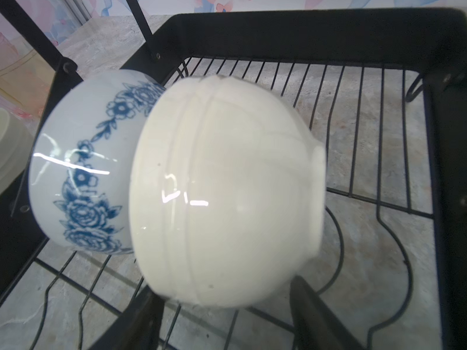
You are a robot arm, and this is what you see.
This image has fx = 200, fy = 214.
From the camera's view, to reach the dish rack @ (411,41), which way must the white bowl @ (228,185) travel horizontally?
=> Right.
If someone dragged the white bowl @ (228,185) to the dish rack @ (411,41), would that drag bring the object closer to the camera or farther from it?
=> Farther.
The white bowl @ (228,185) stays where it is. Does the dish rack @ (411,41) need to move up or down in the image to get there?
=> Down.
